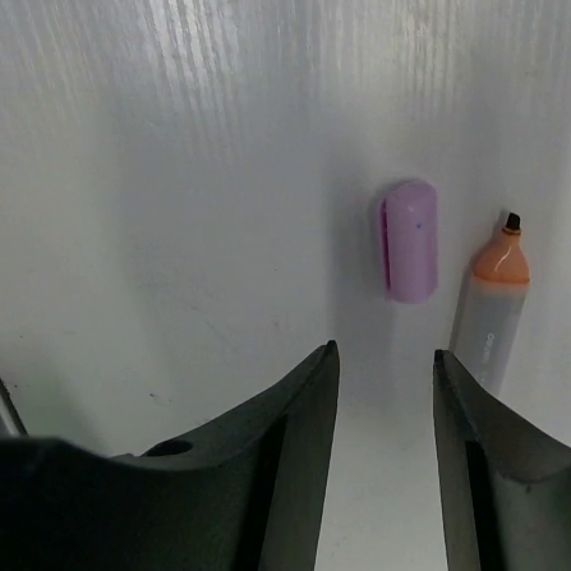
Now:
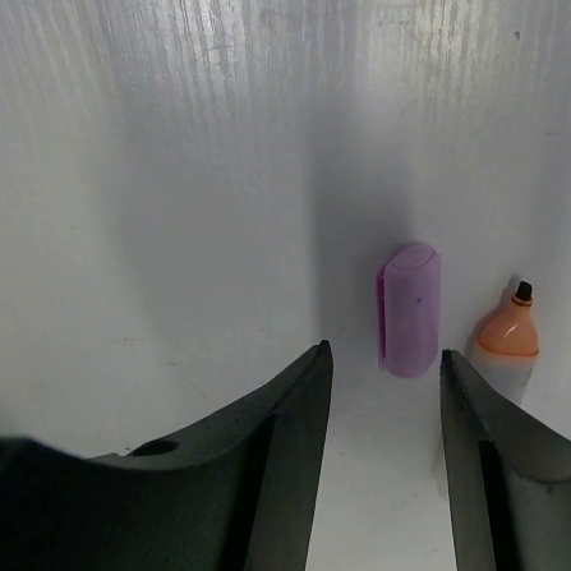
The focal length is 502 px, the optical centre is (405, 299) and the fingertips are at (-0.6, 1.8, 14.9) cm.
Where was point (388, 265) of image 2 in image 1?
[390, 195]
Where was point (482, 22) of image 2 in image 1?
out of view
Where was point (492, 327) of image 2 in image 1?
[485, 259]
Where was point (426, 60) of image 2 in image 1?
[415, 8]
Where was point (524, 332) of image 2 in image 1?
[515, 261]
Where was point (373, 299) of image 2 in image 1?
[377, 233]
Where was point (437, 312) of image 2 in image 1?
[435, 242]
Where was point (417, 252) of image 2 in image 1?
[414, 185]
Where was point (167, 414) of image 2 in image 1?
[190, 358]
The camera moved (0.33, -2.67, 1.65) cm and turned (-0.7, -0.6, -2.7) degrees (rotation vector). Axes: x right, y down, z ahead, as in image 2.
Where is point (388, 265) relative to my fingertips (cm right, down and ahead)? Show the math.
Same point in image 1: (390, 195)
Lens distortion: small
Without the rotation = (390, 195) rotated by (0.7, 0.6, 2.7) degrees = (400, 188)
Parallax in y = 188 - 265 = -77 px
Pixels from centre = 188 - 299 = -111 px
Depth = (focal length * move down - pixels from centre * move ahead) / parallax = (502 * (-2.67) - (-111) * 1.65) / (-77) = (-1340.34 - (-183.15)) / (-77) = -1157.19 / (-77) = 15.0 cm
Right of the camera = (x - centre x) * depth / focal length = (388 - 405) * 15.0 / 502 = -0.5 cm
Down from the camera = (y - centre y) * depth / focal length = (265 - 299) * 15.0 / 502 = -1.0 cm
From the fingertips = (right, down, depth) - fingertips = (-0.5, -1.0, 15.0) - (-0.6, 1.8, 14.9) = (0.1, -2.8, 0.1) cm
Would the fingertips close on that exact spot? no
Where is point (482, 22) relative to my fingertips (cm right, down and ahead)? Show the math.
Same point in image 1: out of view, so can't triangulate
Estimated depth ≈ 13.6 cm
Right of the camera = (x - centre x) * depth / focal length = (482 - 405) * 13.6 / 502 = 2.1 cm
Down from the camera = (y - centre y) * depth / focal length = (22 - 299) * 13.6 / 502 = -7.5 cm
From the fingertips = (right, down, depth) - fingertips = (2.1, -7.5, 13.6) - (-0.6, 1.8, 14.9) = (2.7, -9.3, -1.3) cm
Would the fingertips close on that exact spot? no
